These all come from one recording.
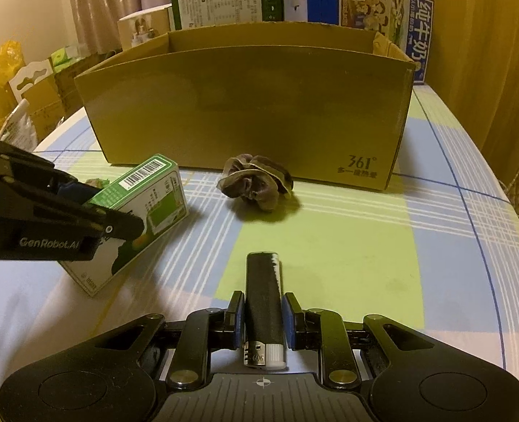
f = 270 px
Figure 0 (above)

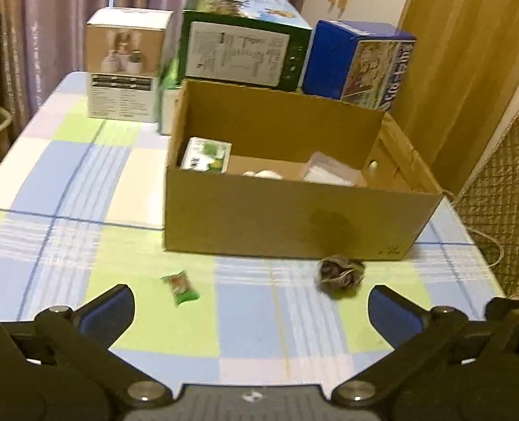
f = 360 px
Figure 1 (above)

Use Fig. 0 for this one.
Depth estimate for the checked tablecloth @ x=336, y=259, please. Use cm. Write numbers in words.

Twenty centimetres.

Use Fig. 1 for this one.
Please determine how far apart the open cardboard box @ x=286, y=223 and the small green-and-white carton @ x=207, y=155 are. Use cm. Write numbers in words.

Fourteen centimetres.

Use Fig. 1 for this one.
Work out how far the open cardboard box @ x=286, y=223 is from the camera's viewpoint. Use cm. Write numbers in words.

Forty-one centimetres.

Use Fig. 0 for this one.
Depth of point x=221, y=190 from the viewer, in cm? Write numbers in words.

Twenty-one centimetres.

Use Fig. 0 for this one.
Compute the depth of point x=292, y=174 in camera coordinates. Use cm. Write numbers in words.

Twenty-six centimetres.

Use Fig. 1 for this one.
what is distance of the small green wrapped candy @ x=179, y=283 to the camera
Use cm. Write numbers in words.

Thirty-nine centimetres.

